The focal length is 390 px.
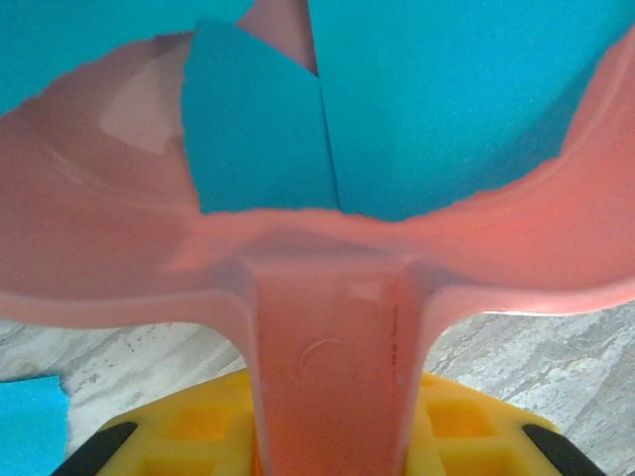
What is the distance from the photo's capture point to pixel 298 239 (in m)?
0.07

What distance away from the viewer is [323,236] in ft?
0.24

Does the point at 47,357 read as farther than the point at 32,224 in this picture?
Yes

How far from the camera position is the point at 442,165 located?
0.252 ft

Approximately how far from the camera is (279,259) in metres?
0.07

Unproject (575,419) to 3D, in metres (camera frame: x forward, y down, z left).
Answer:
(0.143, 0.067, -0.094)

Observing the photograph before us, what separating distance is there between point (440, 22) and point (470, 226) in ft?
0.12

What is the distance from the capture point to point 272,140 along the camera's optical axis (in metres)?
0.07

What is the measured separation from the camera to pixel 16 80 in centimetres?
6.5

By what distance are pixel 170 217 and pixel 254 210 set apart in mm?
16

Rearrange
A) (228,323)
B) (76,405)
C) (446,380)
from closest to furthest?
(228,323) → (446,380) → (76,405)

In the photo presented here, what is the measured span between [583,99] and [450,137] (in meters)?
0.03

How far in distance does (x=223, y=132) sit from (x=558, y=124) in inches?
2.58

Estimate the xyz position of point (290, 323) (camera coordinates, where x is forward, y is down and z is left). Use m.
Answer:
(0.060, 0.013, 0.005)

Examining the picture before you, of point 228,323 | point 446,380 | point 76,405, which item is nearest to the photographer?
point 228,323

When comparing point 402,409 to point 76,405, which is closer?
point 402,409

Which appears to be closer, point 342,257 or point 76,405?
point 342,257

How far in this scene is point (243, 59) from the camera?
7.0 centimetres

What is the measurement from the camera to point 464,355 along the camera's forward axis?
11.8 cm

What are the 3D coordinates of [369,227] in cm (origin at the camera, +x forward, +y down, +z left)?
(7.7, -0.2, -0.9)

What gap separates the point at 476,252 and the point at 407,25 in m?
0.04

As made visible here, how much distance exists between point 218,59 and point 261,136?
0.050 feet

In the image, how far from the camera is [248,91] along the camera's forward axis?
0.07m
